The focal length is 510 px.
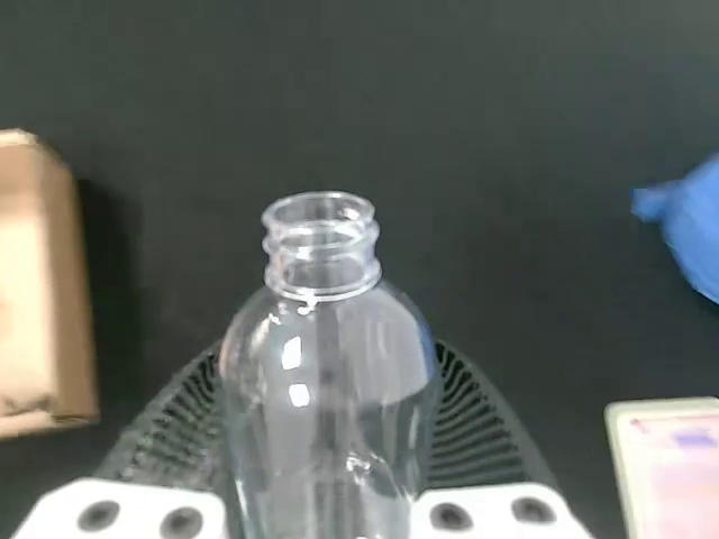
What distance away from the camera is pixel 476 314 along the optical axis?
301mm

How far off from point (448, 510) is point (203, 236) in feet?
0.848

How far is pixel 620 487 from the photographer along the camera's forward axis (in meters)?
0.282

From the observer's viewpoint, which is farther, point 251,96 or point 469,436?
point 251,96

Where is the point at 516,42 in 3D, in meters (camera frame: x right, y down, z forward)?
(0.109, -0.147, 0.341)

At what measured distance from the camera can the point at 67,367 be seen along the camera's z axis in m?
0.257

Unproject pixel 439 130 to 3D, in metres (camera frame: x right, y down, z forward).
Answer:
(0.056, -0.084, 0.326)

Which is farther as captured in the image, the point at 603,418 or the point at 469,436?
the point at 603,418

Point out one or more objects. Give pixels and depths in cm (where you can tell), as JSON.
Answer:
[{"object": "clear bottle", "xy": [320, 271]}, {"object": "flat card", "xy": [669, 460], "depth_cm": 27.8}]

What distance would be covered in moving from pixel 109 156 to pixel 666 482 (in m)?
0.374

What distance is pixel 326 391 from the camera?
101mm

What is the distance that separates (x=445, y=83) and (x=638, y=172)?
0.134m

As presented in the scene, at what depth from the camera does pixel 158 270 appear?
30.2 centimetres

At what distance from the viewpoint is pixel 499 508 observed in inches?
3.00

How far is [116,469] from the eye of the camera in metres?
0.083

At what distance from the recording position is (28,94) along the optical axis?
0.329 meters

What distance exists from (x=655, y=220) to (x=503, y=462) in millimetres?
284
